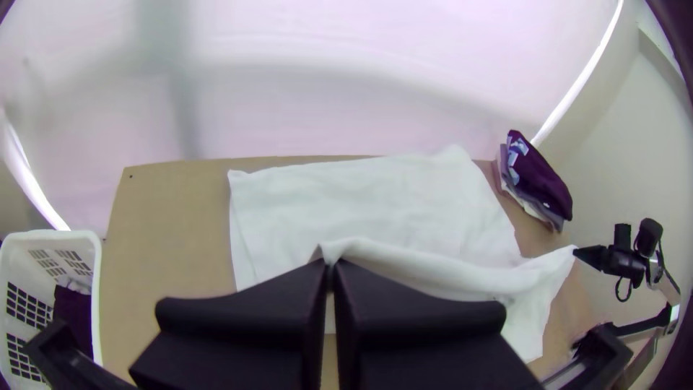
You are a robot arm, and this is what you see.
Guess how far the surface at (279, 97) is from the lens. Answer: approx. 43.5 centimeters
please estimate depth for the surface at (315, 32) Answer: approx. 34.5 centimeters
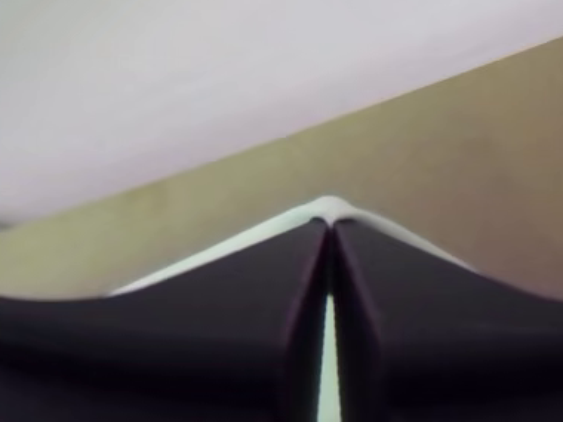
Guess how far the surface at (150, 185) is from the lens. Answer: approx. 30.9 centimeters
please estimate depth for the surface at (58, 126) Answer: approx. 38.4 centimeters
